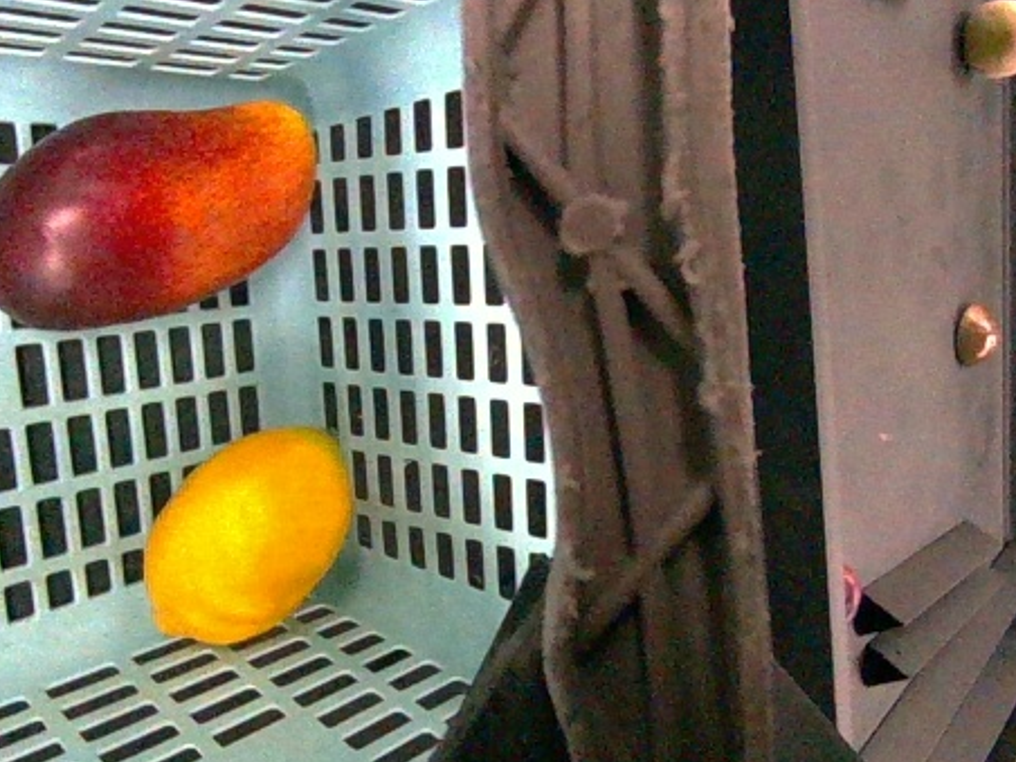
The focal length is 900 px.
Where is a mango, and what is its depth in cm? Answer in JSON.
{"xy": [140, 212], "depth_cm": 27.0}
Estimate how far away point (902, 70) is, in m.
0.849
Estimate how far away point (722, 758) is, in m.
0.070
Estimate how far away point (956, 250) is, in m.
1.002
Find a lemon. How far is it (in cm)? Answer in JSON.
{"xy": [252, 536], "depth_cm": 32.0}
